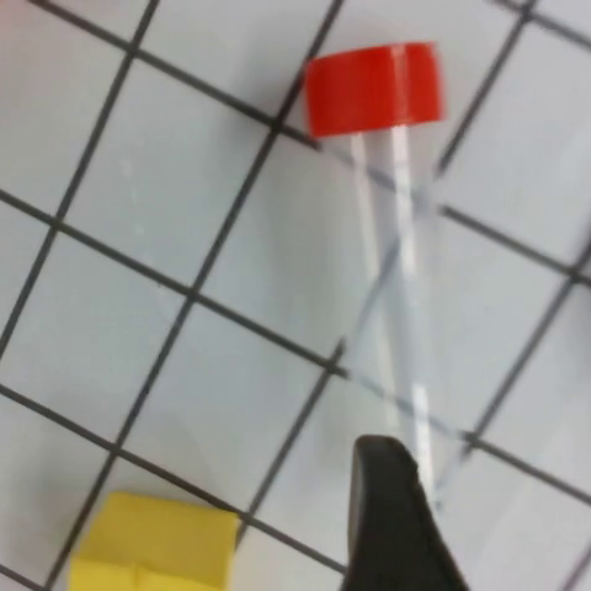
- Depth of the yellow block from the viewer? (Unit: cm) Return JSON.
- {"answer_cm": 18.6}
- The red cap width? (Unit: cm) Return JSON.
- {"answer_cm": 1.8}
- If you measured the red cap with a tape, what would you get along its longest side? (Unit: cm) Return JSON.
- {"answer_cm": 3.1}
